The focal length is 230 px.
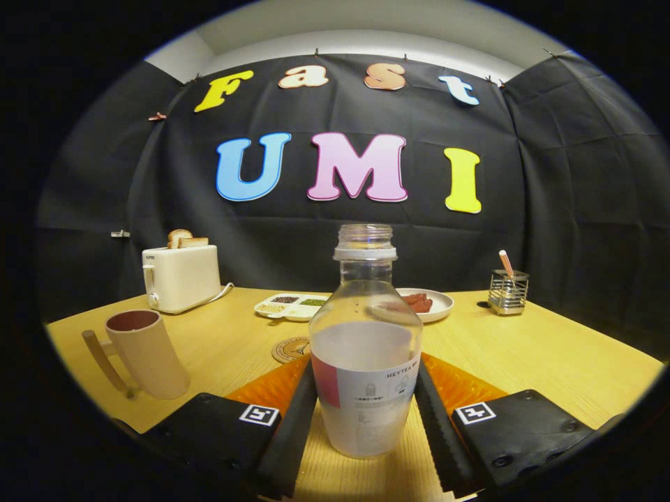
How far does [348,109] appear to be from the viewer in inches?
29.19

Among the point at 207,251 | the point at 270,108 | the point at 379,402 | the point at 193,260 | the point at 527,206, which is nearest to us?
the point at 379,402

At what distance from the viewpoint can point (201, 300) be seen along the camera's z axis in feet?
1.687

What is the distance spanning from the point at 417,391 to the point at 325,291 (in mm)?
684

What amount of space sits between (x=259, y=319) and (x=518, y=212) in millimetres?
963

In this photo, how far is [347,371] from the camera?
91 mm

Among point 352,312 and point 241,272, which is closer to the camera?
point 352,312

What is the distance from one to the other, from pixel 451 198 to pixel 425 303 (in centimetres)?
49.2

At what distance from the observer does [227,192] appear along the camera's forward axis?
2.644 ft

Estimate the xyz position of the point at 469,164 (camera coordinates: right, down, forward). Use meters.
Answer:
(0.488, -0.384, 0.696)

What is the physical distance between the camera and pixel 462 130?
694 millimetres

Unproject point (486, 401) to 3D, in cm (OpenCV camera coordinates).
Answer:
(5.9, 7.1, 5.7)

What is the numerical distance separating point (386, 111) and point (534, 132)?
2.228 feet

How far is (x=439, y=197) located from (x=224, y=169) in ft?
2.747

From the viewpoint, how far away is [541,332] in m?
0.257

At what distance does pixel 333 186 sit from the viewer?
756 mm

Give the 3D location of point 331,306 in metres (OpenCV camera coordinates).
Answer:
(-0.002, 0.030, 0.107)

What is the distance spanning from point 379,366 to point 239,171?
35.94 inches

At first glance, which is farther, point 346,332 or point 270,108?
point 270,108

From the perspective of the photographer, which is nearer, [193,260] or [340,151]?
[193,260]

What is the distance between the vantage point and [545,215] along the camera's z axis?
586 mm

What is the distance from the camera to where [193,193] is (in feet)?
2.713

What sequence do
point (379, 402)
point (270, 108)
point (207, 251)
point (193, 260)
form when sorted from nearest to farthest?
point (379, 402)
point (193, 260)
point (207, 251)
point (270, 108)
